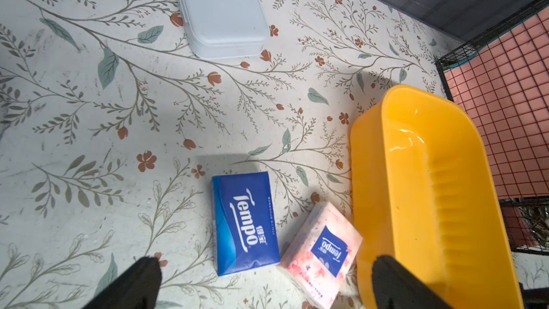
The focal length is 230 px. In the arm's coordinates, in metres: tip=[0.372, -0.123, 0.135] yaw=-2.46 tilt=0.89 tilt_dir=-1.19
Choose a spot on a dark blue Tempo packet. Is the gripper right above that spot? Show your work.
Dark blue Tempo packet: pixel (246, 226)
Going straight down, the gripper lands at: (221, 250)
Error right in the image ≈ 0.019 m
Error up in the image ≈ 0.017 m
Image right, in the arm's axes = (cos(yaw), sin(yaw)) = (cos(-2.46), sin(-2.46)) = (-0.777, -0.630)
Image up, in the arm's axes = (-sin(yaw), cos(yaw)) = (0.630, -0.777)
Move = error right × image right + error up × image up = 0.019 × (-0.777, -0.630) + 0.017 × (0.630, -0.777) = (-0.004, -0.025) m
New position = tip + move = (0.372, -0.123) + (-0.004, -0.025) = (0.368, -0.148) m
Distance to move = √((-0.004)² + (-0.025)²) = 0.025 m
Lined up (within 0.02 m)? 0.025 ≥ 0.02, so no
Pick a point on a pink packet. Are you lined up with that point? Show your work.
Pink packet: pixel (317, 259)
Going straight down, the gripper lands at: (221, 250)
Error right in the image ≈ 0.086 m
Error up in the image ≈ -0.009 m
Image right, in the arm's axes = (cos(yaw), sin(yaw)) = (cos(-2.46), sin(-2.46)) = (-0.777, -0.630)
Image up, in the arm's axes = (-sin(yaw), cos(yaw)) = (0.630, -0.777)
Move = error right × image right + error up × image up = 0.086 × (-0.777, -0.630) + (-0.009) × (0.630, -0.777) = (-0.072, -0.047) m
New position = tip + move = (0.372, -0.123) + (-0.072, -0.047) = (0.300, -0.170) m
Distance to move = √((-0.072)² + (-0.047)²) = 0.086 m
Lined up (within 0.02 m)? 0.086 ≥ 0.02, so no
